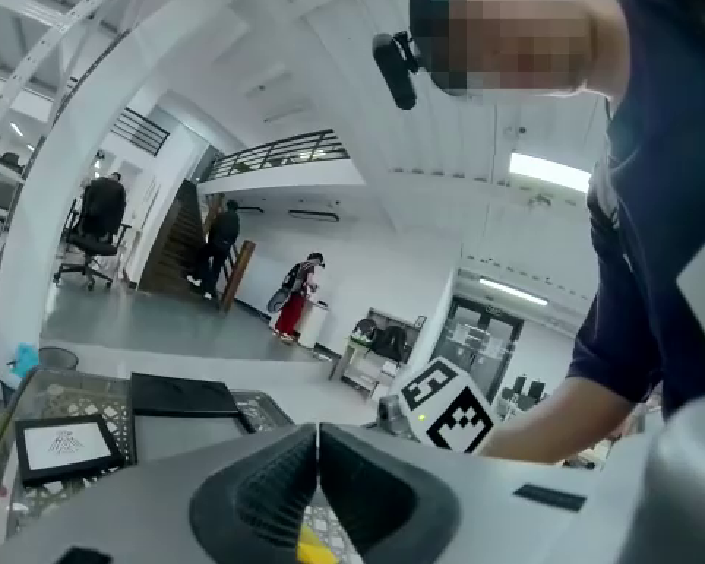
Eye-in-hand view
Seen from the camera, the spot at pixel column 350, row 272 lies at a depth of 3.90 m.
The camera's distance to the spot at pixel column 223, row 313 comes out to 3.02 m.
The distance of the spot at pixel column 223, row 313 from the spot at pixel column 283, row 190 is about 2.36 m.
Measured from the camera, the spot at pixel column 455, row 218 sits behind the spot at pixel column 470, row 146 by 1.17 m.
Of the spot at pixel column 351, row 294 and the spot at pixel column 132, row 323, the one sitting further away is the spot at pixel column 351, row 294.
In this image, the depth of the spot at pixel column 283, row 190 is roughly 3.70 m.
